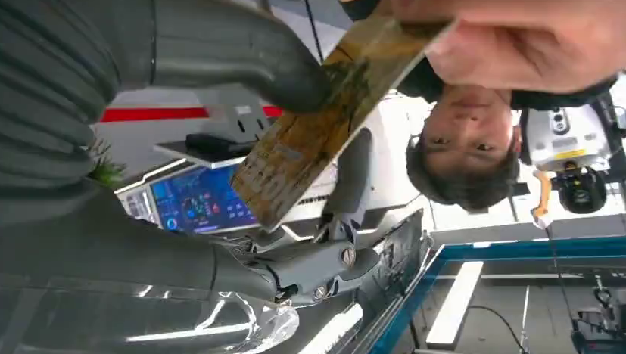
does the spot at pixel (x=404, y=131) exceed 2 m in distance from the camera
Yes

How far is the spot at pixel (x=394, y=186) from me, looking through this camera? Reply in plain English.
From the look of it, the spot at pixel (x=394, y=186) is 5.23 m from the camera.

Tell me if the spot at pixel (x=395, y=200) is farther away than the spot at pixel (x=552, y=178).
Yes

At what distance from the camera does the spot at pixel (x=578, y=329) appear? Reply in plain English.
The camera sees the spot at pixel (x=578, y=329) at a depth of 1.59 m.

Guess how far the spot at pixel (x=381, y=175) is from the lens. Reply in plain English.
The spot at pixel (x=381, y=175) appears at a camera distance of 5.22 m.

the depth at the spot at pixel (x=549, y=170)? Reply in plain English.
The range from the camera to the spot at pixel (x=549, y=170) is 1.50 m.

